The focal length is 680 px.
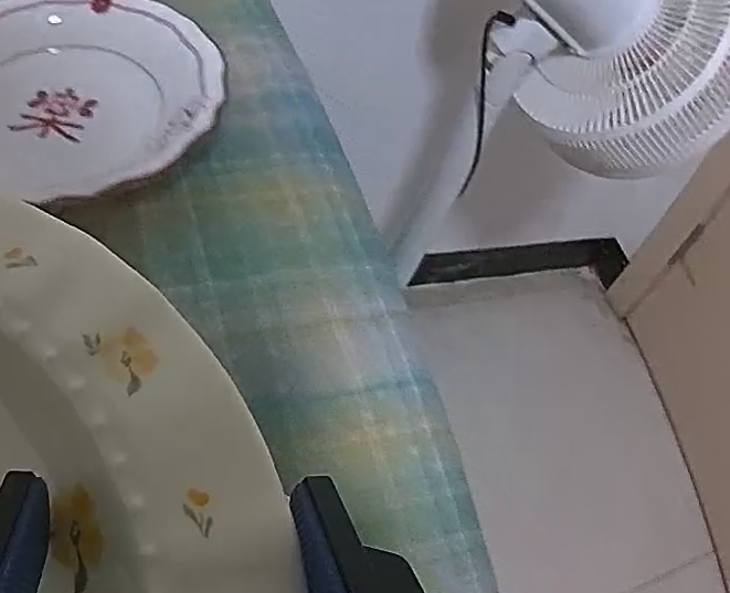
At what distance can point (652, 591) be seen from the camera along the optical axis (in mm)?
1043

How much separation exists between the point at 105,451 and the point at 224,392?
0.075 ft

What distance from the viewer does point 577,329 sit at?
1303 millimetres

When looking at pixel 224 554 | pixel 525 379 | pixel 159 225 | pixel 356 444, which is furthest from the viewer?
pixel 525 379

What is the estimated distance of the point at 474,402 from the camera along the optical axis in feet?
3.79

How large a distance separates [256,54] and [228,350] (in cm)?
20.5

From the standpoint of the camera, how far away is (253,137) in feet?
1.14

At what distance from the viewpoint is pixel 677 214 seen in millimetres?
1160

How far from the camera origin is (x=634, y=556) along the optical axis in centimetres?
107.3

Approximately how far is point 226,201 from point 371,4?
18.53 inches

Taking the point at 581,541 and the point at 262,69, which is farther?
the point at 581,541

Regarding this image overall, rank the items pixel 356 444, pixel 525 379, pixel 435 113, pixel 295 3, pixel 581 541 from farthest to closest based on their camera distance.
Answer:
1. pixel 525 379
2. pixel 581 541
3. pixel 435 113
4. pixel 295 3
5. pixel 356 444

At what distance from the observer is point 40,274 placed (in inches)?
4.71

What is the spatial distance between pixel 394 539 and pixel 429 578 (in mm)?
20

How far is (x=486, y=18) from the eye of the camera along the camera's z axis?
76.2cm

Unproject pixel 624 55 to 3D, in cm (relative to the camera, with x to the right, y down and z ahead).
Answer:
(24.2, -20.6, 54.9)

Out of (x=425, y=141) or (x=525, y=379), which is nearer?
(x=425, y=141)

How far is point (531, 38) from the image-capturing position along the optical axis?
1.908ft

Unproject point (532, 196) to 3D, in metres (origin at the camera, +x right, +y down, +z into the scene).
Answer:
(0.292, -0.167, 1.132)

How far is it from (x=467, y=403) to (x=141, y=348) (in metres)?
1.07

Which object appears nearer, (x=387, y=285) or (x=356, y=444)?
(x=356, y=444)

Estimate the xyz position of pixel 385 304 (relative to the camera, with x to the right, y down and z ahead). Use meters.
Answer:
(0.010, 0.003, 0.307)

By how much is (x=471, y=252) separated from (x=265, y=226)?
935mm
